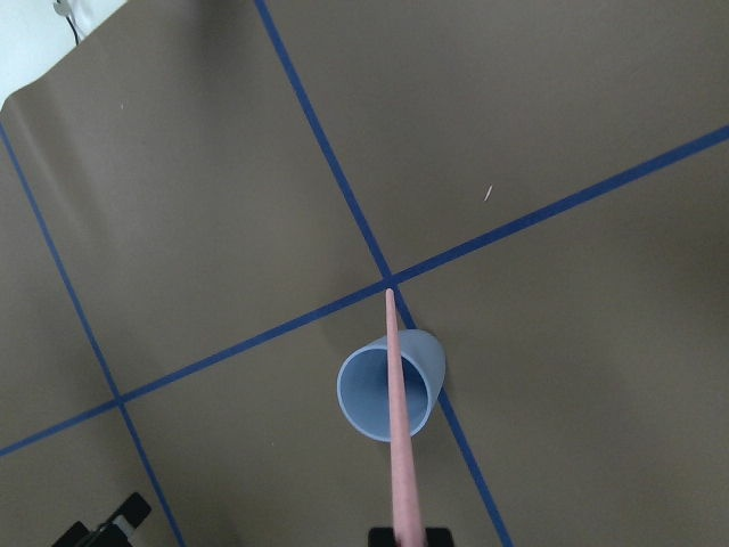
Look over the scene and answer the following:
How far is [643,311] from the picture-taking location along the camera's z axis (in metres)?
0.435

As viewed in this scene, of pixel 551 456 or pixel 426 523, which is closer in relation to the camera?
pixel 551 456

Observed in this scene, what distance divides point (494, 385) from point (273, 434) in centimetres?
25.5

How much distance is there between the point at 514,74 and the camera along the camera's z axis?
0.445m

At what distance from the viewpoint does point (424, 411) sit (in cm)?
43.4

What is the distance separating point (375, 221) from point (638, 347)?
0.835 feet

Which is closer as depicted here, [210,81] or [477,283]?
[477,283]

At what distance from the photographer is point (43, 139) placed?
25.54 inches

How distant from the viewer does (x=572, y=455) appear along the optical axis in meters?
0.472

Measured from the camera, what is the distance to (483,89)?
1.495ft

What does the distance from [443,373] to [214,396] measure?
0.935 ft

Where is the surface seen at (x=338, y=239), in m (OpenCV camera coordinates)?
(-0.027, -0.032, 0.525)

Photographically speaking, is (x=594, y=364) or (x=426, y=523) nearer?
(x=594, y=364)

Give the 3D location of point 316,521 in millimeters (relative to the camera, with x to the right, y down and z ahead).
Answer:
(-55, 277, 583)

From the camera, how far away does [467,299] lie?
1.596ft

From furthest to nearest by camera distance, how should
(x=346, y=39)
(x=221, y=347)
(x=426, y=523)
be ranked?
(x=221, y=347) > (x=426, y=523) > (x=346, y=39)

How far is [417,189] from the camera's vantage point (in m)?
0.489

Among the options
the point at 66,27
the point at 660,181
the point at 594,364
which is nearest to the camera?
the point at 660,181

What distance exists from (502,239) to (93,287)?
19.57 inches

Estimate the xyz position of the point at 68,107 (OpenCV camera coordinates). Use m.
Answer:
(-0.355, -0.196, 0.627)

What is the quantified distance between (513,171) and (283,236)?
0.238 metres

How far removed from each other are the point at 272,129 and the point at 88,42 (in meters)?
0.263

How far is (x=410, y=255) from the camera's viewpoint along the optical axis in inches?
19.69
